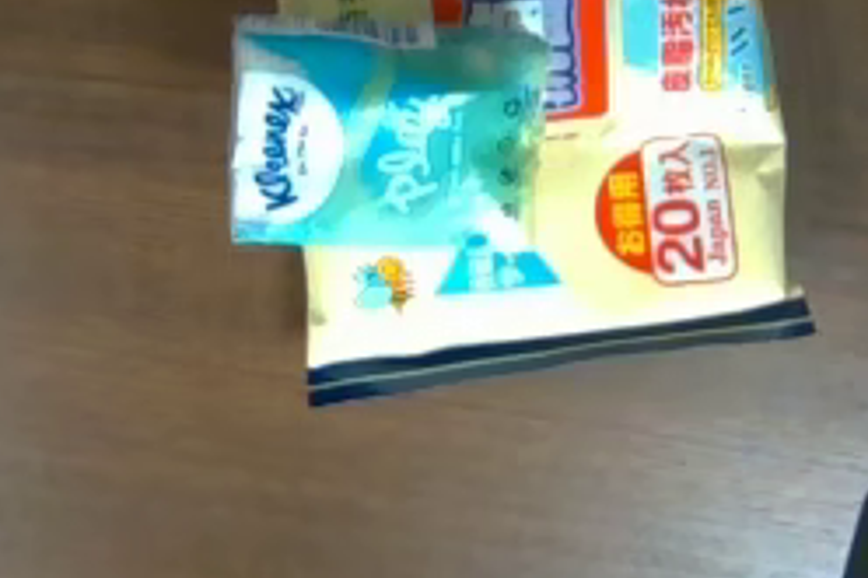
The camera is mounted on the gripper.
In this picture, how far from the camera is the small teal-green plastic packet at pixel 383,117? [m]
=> approximately 0.263 m
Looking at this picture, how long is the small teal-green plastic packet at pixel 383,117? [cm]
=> approximately 7.2 cm
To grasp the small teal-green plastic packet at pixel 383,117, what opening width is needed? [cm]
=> approximately 5.1 cm
